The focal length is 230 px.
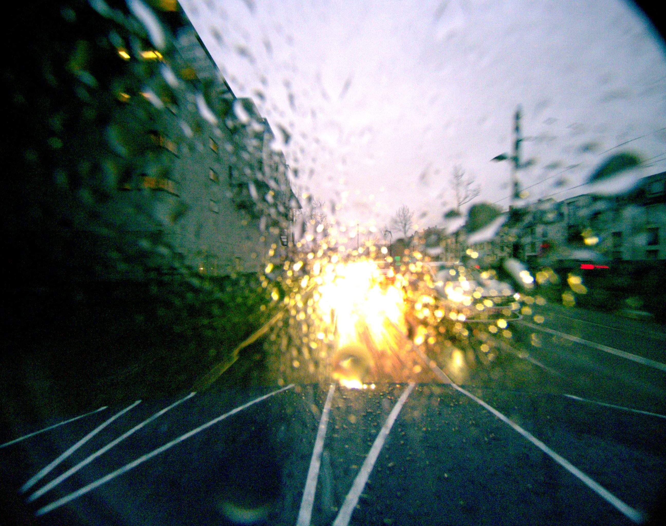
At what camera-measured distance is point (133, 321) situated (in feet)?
20.6

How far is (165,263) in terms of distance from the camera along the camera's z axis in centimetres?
1603

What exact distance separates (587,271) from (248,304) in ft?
105

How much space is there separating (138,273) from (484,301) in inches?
773

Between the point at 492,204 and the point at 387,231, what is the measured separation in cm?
1380

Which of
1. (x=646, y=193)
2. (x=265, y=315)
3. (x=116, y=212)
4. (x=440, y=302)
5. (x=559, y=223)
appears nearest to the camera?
(x=440, y=302)

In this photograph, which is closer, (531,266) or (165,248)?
(165,248)

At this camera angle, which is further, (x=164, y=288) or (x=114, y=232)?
(x=114, y=232)

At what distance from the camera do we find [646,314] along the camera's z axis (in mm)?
5948

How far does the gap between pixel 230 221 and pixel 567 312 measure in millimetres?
27018

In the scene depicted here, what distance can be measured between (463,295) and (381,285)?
12.2 meters

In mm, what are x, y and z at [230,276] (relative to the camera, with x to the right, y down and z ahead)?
(-11356, 1153, 25584)

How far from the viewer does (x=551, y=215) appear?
45.0 metres

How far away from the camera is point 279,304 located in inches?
331

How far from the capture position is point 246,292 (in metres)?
11.1

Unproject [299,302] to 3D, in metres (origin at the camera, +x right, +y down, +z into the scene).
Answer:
(-1.49, 1.61, 10.08)

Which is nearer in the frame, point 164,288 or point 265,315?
point 265,315

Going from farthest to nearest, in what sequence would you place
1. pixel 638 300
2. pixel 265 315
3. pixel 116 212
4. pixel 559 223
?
pixel 559 223, pixel 116 212, pixel 638 300, pixel 265 315

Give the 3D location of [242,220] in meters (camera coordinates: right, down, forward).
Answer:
(-11.31, -5.59, 28.78)

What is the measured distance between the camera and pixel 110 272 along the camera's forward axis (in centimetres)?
1578

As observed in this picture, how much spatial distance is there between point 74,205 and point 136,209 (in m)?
4.24

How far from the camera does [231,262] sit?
25919 millimetres

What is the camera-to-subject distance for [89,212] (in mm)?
15763
